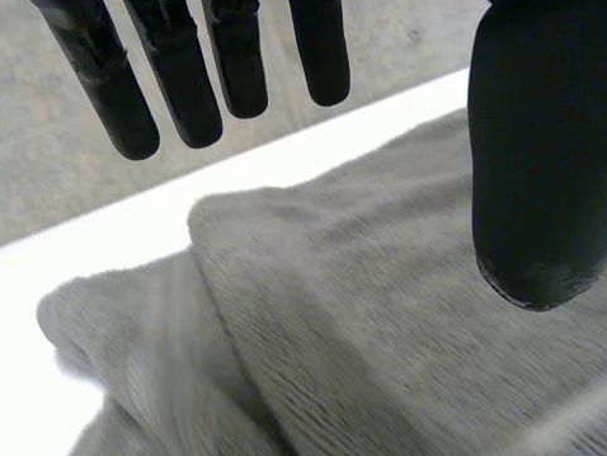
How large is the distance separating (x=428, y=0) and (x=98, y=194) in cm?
54.8

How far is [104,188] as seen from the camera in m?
0.68

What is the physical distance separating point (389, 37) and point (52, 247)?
53.6 cm

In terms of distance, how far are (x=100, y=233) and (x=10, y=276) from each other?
10.2cm

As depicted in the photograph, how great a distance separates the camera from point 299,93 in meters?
0.71

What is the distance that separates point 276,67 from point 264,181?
206 mm

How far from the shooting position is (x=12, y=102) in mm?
611

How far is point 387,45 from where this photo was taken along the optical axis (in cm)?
72.6

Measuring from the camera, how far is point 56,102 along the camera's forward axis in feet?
2.05

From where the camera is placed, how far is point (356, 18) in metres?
0.70

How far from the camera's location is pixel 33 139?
631 millimetres

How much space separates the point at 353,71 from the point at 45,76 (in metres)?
0.41

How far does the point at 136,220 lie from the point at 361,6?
0.43 meters

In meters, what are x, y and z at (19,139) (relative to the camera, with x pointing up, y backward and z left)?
(0.112, -0.627, 0.356)

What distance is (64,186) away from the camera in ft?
2.17

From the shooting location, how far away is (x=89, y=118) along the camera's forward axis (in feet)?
2.10

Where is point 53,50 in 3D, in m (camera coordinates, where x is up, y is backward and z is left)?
(0.217, -0.606, 0.304)

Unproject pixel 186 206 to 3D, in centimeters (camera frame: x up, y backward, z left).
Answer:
(2.5, -57.8, 13.5)
